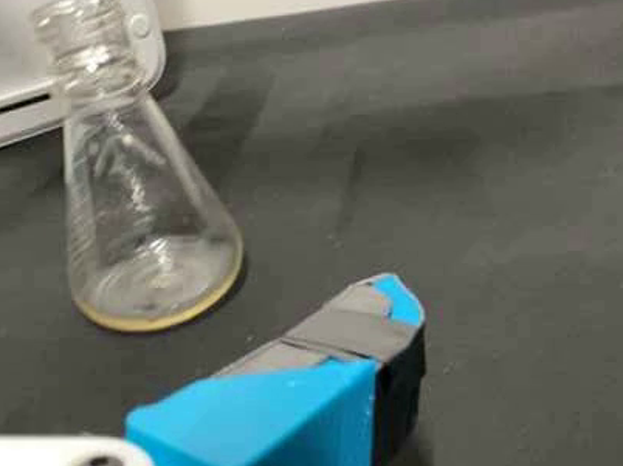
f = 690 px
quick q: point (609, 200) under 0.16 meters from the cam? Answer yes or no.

No

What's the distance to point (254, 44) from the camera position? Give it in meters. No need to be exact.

0.65 meters

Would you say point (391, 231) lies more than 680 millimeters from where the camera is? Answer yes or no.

No

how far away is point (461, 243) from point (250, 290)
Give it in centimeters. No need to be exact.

10 centimeters

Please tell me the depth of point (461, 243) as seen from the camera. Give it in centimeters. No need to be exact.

32 centimeters

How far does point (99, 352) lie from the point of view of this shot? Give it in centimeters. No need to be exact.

29 centimeters

